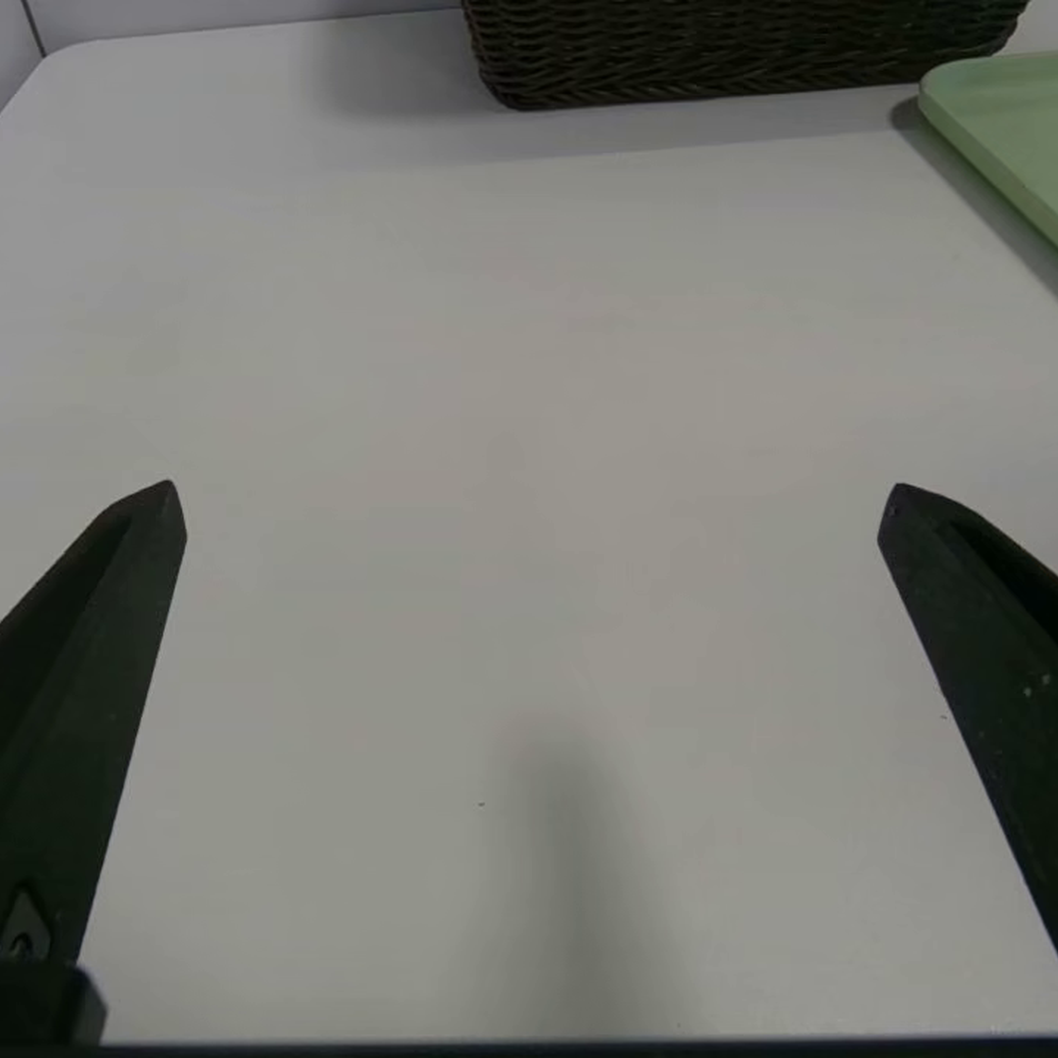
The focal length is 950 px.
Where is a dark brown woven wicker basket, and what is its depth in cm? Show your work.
Location: (569, 53)
Edge pixels: (476, 55), (980, 55)
Apparent size = 980 - 476 = 504 px
Actual size ~ 22.4 cm
Distance from the camera = focal length * actual size / apparent size = 950 * 22.4 / 504 = 42.2 cm
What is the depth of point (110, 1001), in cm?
17.3
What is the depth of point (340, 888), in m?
0.185
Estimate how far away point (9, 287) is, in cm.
36.2
